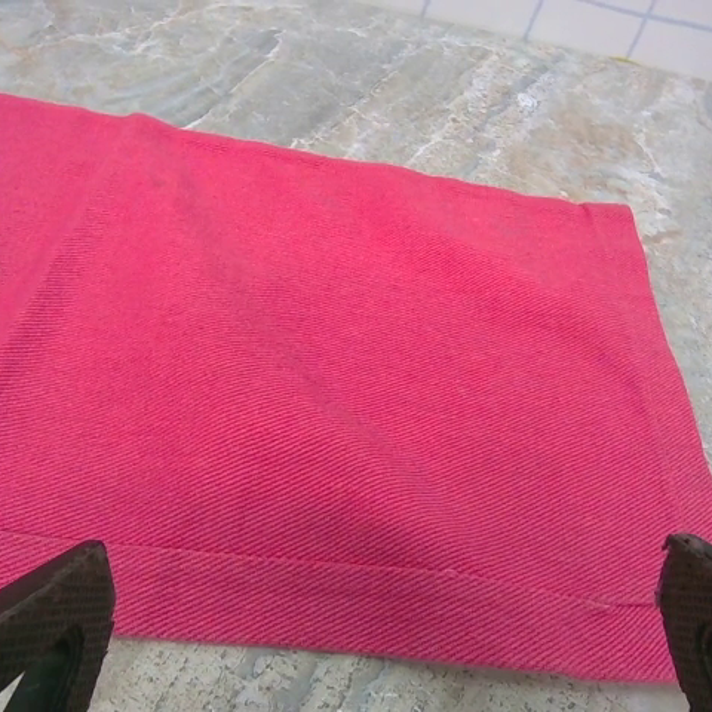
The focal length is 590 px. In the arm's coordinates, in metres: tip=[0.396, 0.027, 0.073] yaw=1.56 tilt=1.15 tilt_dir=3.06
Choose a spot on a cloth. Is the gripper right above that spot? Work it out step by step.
Cloth: pixel (355, 407)
Going straight down, the gripper lands at: (343, 661)
Error right in the image ≈ 0.001 m
Error up in the image ≈ 0.076 m
Image right, in the arm's axes = (cos(yaw), sin(yaw)) = (cos(1.56), sin(1.56)) = (0.011, 1.000)
Image up, in the arm's axes = (-sin(yaw), cos(yaw)) = (-1.000, 0.011)
Move = error right × image right + error up × image up = 0.001 × (0.011, 1.000) + 0.076 × (-1.000, 0.011) = (-0.076, 0.002) m
Goal = tip + move = (0.396, 0.027) + (-0.076, 0.002) = (0.320, 0.029) m
Length of the move = √((-0.076)² + 0.002²) = 0.076 m
Lined up (within 0.02 m)? 0.076 ≥ 0.02, so no
